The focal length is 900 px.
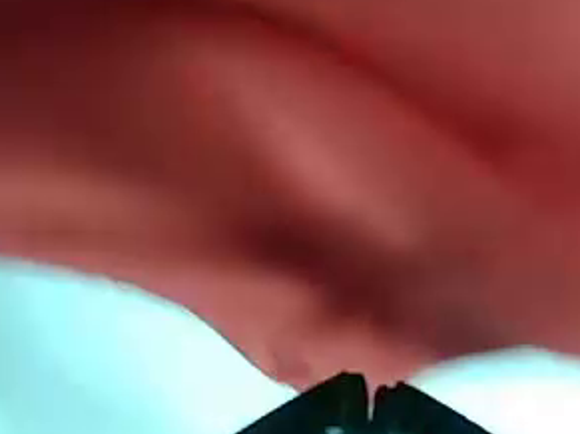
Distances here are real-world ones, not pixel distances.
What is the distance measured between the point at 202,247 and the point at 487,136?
0.055 metres

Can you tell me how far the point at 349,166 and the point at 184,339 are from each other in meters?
0.065

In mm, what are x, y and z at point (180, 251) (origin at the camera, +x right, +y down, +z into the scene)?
(-19, 6, 165)

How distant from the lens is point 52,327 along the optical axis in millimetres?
204

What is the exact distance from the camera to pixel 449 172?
145 millimetres

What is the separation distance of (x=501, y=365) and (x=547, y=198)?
1.59 inches

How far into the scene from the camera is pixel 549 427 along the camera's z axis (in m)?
0.174

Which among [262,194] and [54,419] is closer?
[262,194]

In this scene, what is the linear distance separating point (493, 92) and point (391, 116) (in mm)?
17

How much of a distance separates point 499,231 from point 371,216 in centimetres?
2.2

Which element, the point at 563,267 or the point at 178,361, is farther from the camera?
the point at 178,361

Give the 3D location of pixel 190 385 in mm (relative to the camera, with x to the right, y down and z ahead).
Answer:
(-22, 37, 201)

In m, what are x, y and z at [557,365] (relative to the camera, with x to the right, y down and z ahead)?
(0.050, 0.028, 0.163)

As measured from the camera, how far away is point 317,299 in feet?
0.534

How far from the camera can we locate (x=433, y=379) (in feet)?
0.567

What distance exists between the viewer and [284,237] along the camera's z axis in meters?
0.159

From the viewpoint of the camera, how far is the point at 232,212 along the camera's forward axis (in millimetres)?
159

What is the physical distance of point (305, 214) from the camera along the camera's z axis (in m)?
0.155

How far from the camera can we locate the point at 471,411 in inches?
7.02
